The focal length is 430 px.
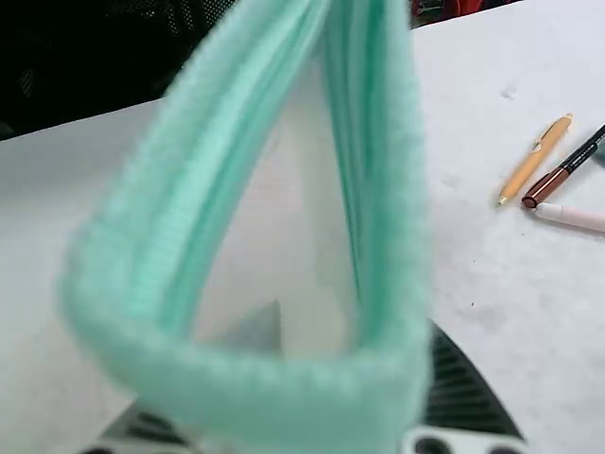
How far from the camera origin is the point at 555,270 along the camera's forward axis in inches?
11.47

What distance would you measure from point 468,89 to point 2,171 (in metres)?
0.442

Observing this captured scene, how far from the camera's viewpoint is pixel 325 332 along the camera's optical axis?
7.49 inches

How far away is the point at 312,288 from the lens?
203 mm

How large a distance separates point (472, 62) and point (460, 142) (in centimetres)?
14.1

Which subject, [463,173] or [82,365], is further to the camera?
[463,173]

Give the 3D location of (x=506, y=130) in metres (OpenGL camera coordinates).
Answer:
(0.185, 0.089, -0.390)

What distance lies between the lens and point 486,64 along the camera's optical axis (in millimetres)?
464

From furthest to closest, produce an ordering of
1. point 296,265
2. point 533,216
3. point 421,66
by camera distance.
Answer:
point 421,66 > point 533,216 > point 296,265

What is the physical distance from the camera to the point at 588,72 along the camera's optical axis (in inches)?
17.69

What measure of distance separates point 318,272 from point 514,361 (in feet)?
0.441

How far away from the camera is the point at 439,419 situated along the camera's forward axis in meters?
0.065

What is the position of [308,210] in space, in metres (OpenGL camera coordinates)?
(0.004, 0.011, -0.245)

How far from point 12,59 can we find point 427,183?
0.457 meters

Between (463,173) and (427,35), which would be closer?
(463,173)

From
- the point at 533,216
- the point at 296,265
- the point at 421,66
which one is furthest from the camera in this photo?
the point at 421,66

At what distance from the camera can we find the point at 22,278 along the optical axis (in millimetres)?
298

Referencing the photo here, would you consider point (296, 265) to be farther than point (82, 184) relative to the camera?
No

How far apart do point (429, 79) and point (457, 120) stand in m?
0.071

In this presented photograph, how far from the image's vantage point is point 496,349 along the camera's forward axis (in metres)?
0.254

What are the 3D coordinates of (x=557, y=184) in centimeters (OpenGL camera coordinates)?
(20.0, 3.5, -33.6)

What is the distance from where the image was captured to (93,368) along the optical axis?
0.841 feet

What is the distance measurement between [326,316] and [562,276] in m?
0.189
